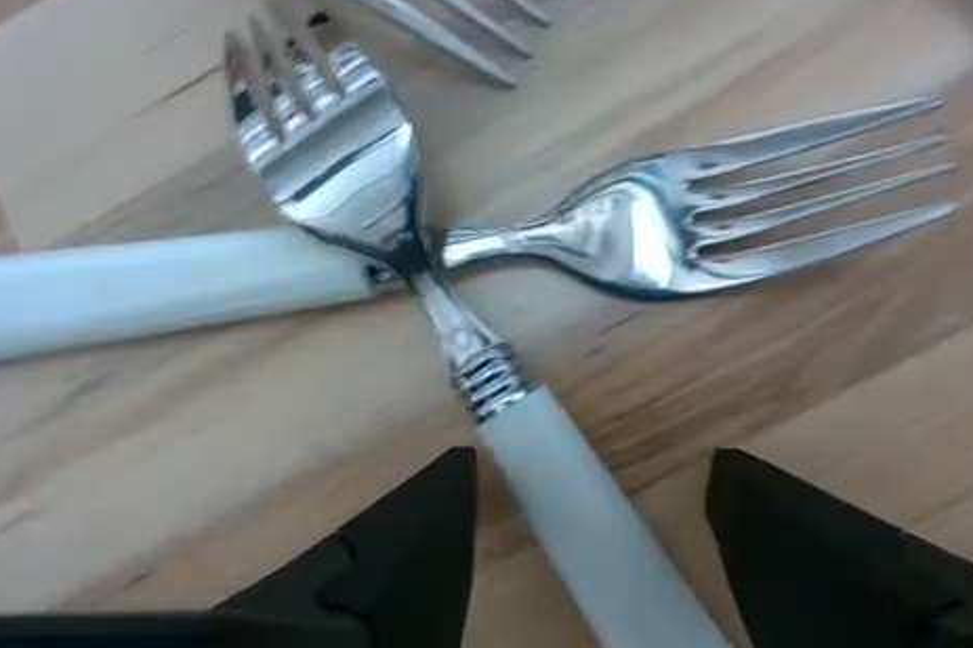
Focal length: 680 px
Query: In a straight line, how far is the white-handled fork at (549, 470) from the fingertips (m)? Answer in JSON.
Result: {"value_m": 0.011}
